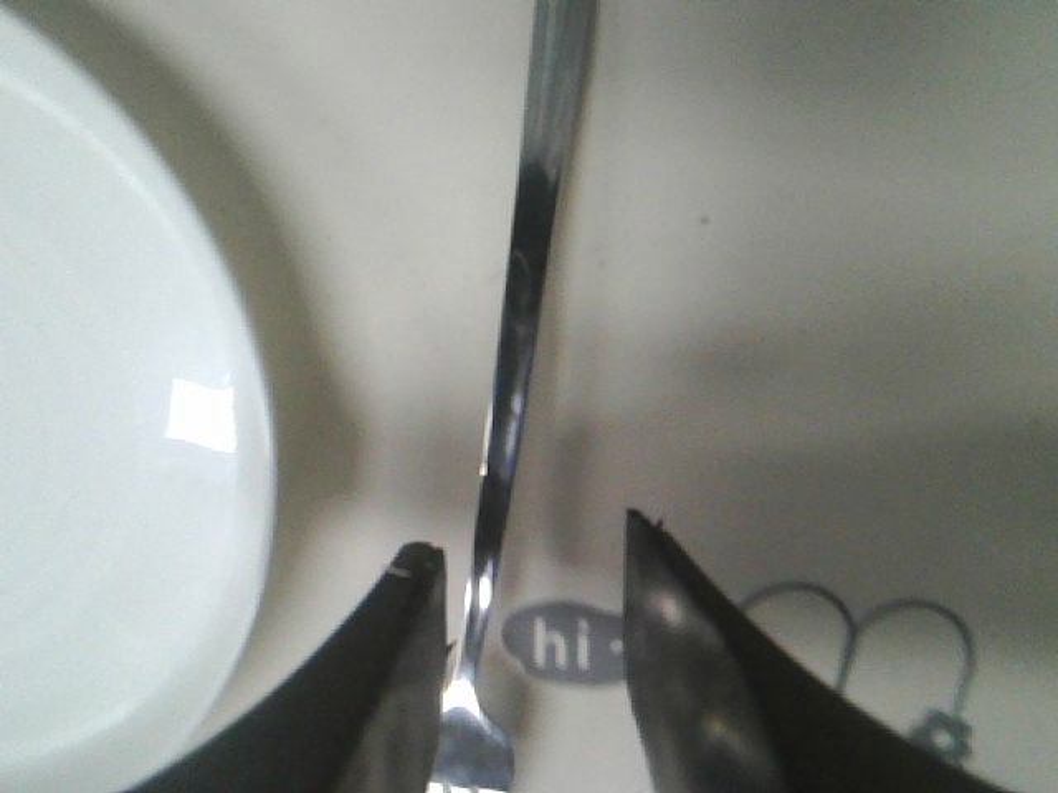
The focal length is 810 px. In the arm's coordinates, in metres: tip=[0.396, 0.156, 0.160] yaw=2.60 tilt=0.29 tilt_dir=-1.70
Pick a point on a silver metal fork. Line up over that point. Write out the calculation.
Silver metal fork: at (475, 759)
Where the gripper would land: (568, 522)
Error right in the image ≈ -0.019 m
Error up in the image ≈ -0.046 m
Image right, in the arm's axes = (cos(yaw), sin(yaw)) = (cos(2.60), sin(2.60)) = (-0.857, 0.516)
Image up, in the arm's axes = (-sin(yaw), cos(yaw)) = (-0.516, -0.857)
Move = error right × image right + error up × image up = -0.019 × (-0.857, 0.516) + (-0.046) × (-0.516, -0.857) = (0.040, 0.030) m
Target = tip + move = (0.396, 0.156) + (0.040, 0.030) = (0.436, 0.186) m
Distance to move = √(0.040² + 0.030²) = 0.050 m
Lined up already (within 0.02 m)? 0.050 ≥ 0.02, so no
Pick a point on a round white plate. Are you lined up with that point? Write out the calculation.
Round white plate: at (138, 436)
Where the gripper would land: (568, 522)
Error right in the image ≈ -0.082 m
Error up in the image ≈ 0.018 m
Image right, in the arm's axes = (cos(yaw), sin(yaw)) = (cos(2.60), sin(2.60)) = (-0.857, 0.516)
Image up, in the arm's axes = (-sin(yaw), cos(yaw)) = (-0.516, -0.857)
Move = error right × image right + error up × image up = -0.082 × (-0.857, 0.516) + 0.018 × (-0.516, -0.857) = (0.061, -0.058) m
Target = tip + move = (0.396, 0.156) + (0.061, -0.058) = (0.457, 0.098) m
Distance to move = √(0.061² + (-0.058)²) = 0.084 m
Lined up (within 0.02 m)? 0.084 ≥ 0.02, so no
